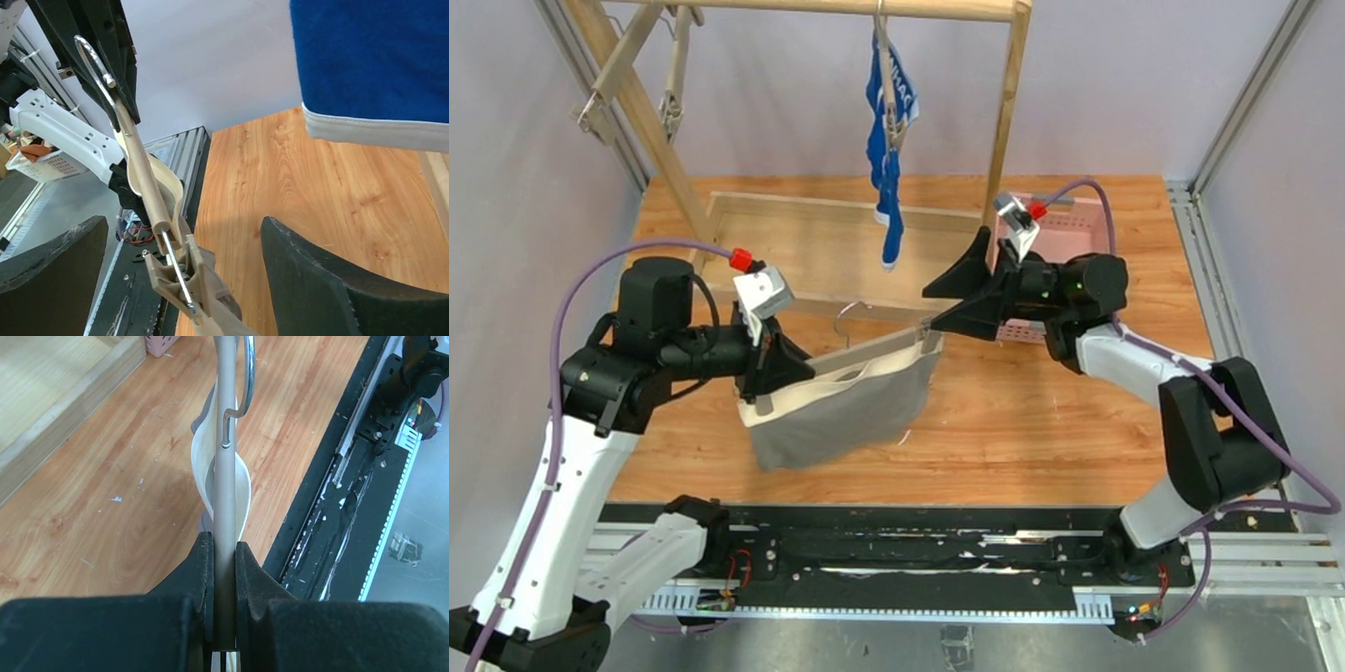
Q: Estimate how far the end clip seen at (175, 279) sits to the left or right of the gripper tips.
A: Left by 0.5cm
